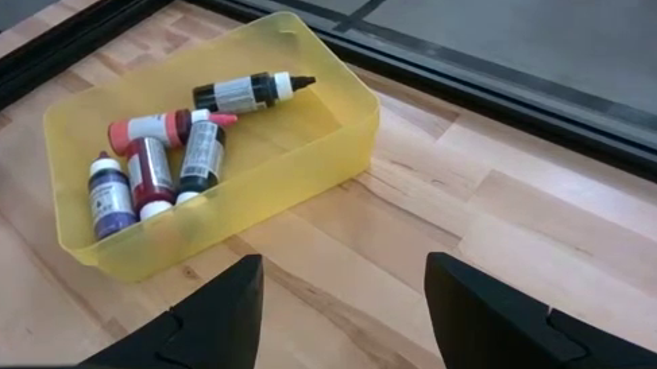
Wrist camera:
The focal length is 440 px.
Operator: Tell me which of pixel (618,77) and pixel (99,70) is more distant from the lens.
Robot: Pixel (618,77).
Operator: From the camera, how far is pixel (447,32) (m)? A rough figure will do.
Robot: 2.2 metres.
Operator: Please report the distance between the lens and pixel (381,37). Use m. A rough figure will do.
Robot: 2.2 metres.
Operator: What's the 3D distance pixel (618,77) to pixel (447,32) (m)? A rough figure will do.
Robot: 0.8 metres.
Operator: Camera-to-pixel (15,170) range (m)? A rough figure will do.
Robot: 0.4 metres.
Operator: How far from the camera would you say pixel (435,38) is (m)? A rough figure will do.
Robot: 2.2 metres.
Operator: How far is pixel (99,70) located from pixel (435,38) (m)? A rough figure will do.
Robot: 1.9 metres.
